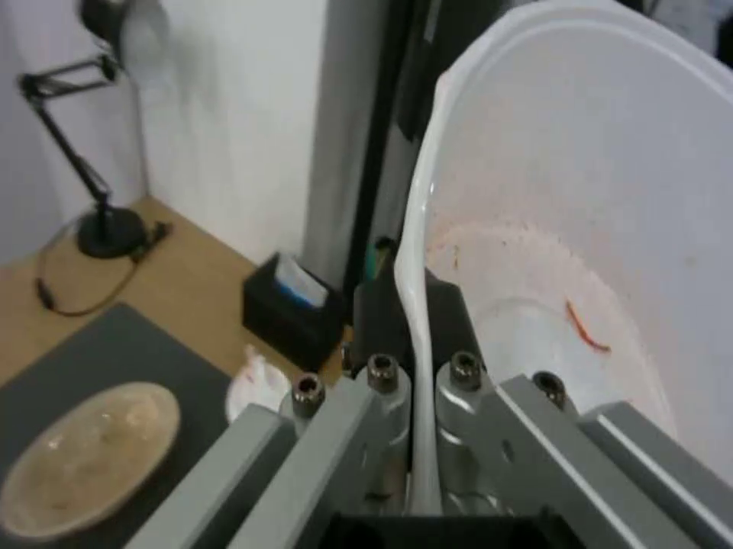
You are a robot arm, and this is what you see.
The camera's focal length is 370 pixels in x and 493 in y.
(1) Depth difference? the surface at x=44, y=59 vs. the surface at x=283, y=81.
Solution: 25.9 centimetres
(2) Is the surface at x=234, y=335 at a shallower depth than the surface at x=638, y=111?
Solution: no
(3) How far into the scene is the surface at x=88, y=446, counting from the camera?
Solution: 56.4 centimetres
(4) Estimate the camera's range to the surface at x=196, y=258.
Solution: 93.8 centimetres
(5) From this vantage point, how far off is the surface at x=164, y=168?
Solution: 101.0 centimetres
